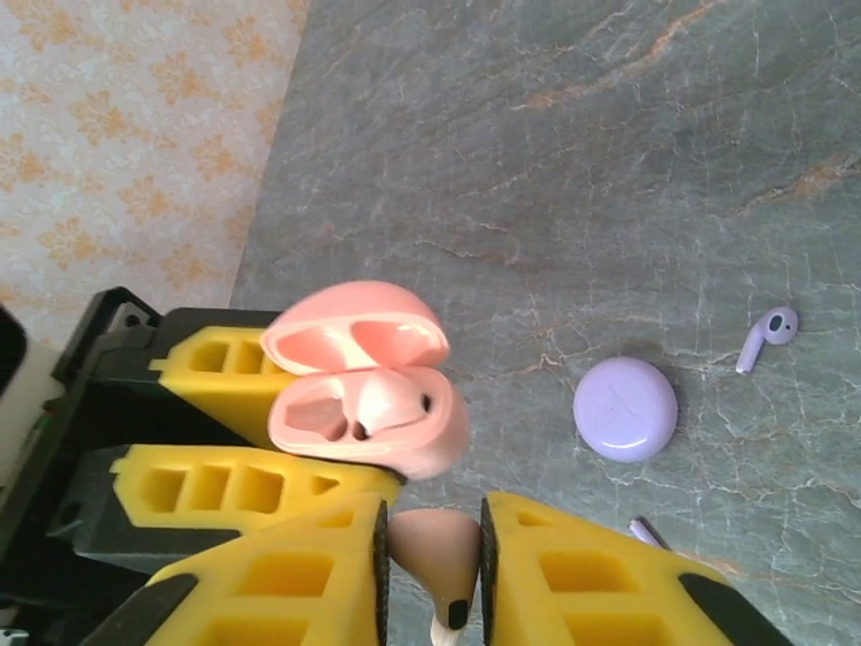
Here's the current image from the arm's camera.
Q: Identify whether the lavender earbuds seen at column 767, row 334 is left or right of the gripper in the image. Return JSON.
A: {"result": "right"}
Q: Distance from the jaw tips to the lavender earbuds seen at column 767, row 334 along the approach axis (centimetres)? A rough figure will do. Return JSON.
A: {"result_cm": 12}
